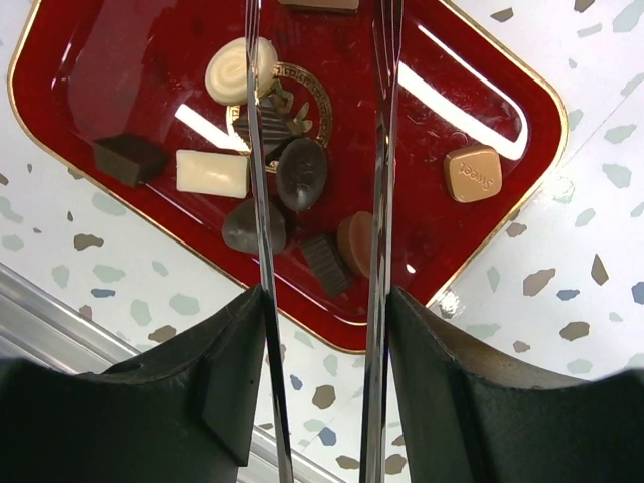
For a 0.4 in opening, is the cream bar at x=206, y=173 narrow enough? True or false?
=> False
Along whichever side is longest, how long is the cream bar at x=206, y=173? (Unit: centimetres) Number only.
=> 3.6
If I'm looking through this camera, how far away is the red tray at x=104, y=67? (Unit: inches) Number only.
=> 8.1
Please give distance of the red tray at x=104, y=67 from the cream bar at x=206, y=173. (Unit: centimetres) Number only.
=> 8.0
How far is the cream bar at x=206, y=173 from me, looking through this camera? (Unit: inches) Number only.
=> 7.8
